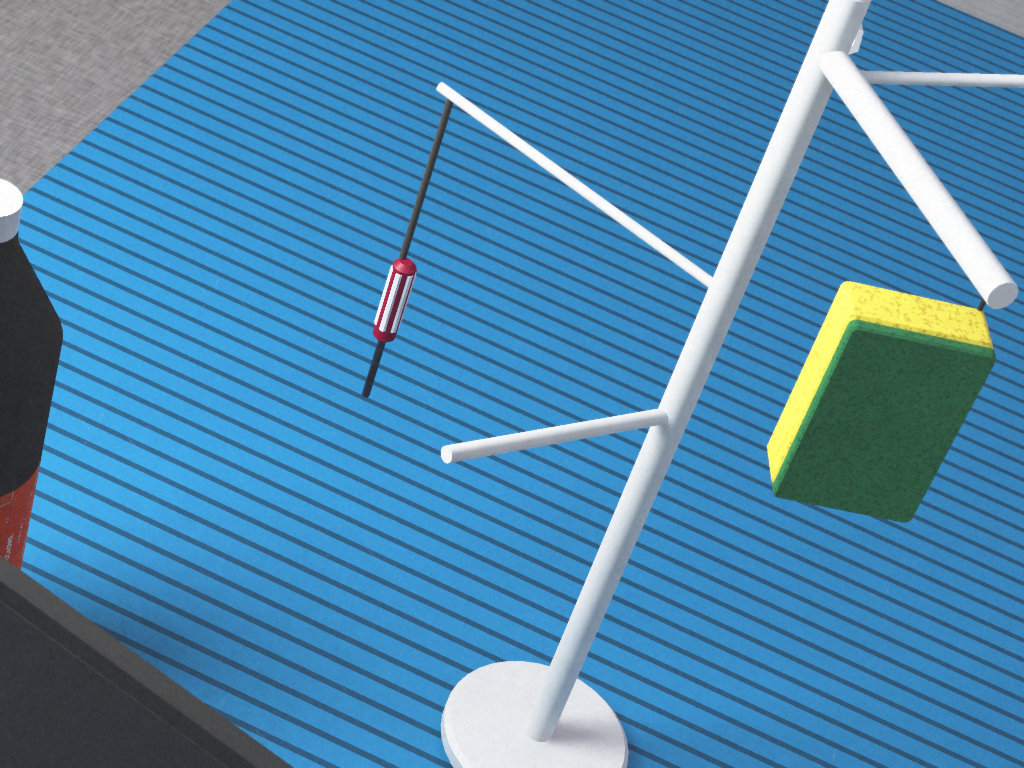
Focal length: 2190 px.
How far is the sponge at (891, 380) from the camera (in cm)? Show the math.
Real span ≈ 9.6 cm
Endpoints: (833, 508), (929, 299)
Span in pixels = sqrt((929 - 833)^2 + (508 - 299)^2) = 230 px
Distance = focal length * real span / span in pixels = 2190 * 9.6 / 230 = 91.4 cm
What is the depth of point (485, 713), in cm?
125.3
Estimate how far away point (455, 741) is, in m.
1.232
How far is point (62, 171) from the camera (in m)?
1.548
